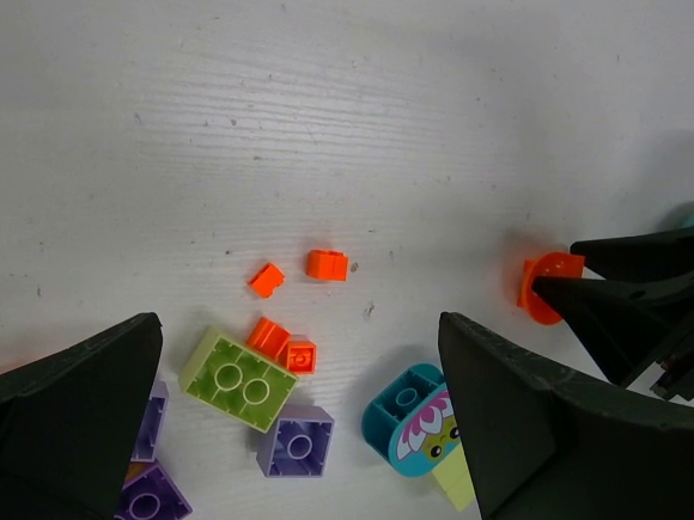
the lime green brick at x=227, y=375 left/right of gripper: left
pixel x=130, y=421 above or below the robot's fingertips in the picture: below
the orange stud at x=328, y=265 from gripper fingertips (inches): 4
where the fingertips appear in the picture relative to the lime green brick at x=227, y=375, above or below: above
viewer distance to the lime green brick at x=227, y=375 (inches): 9
